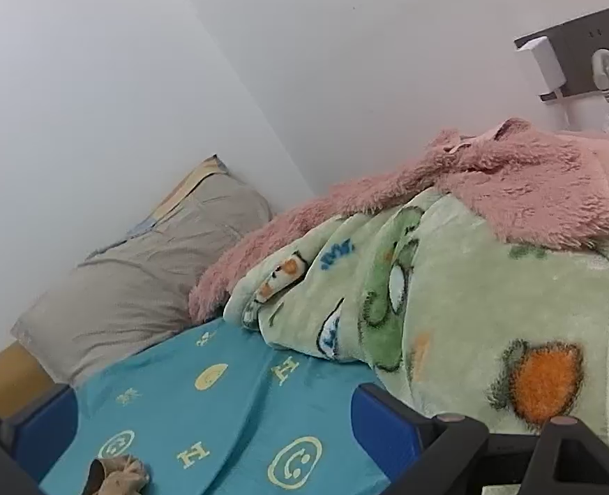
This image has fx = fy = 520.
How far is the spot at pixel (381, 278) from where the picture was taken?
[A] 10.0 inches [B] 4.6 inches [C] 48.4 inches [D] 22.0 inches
[D]
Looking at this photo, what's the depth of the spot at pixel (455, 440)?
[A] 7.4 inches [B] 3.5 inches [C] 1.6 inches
[B]
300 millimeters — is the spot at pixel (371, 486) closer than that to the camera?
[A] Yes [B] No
[B]
